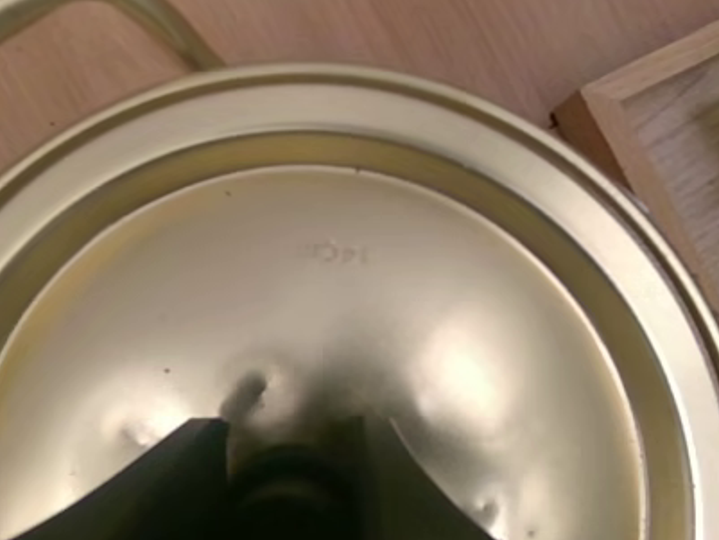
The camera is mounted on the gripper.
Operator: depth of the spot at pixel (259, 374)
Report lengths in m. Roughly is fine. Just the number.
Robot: 0.13
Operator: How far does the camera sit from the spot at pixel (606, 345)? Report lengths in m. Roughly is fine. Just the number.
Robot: 0.14
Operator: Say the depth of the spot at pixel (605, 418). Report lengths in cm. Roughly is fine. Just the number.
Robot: 13
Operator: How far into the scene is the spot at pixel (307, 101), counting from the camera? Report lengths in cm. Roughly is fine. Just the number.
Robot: 13
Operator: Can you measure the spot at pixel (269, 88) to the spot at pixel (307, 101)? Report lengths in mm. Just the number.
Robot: 7
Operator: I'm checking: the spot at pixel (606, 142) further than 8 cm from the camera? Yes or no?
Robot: yes
